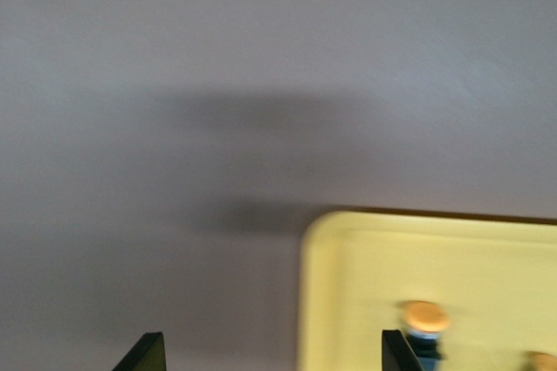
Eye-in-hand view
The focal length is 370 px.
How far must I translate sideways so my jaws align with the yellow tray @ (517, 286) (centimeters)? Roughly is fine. Right by 21 cm.
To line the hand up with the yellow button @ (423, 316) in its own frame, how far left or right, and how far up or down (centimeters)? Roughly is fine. Right by 13 cm and down by 6 cm.
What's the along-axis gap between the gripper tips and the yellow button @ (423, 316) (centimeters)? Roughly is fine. 17 cm.
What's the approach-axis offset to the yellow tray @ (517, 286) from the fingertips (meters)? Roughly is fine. 0.17 m.
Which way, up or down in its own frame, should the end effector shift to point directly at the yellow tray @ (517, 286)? Down.
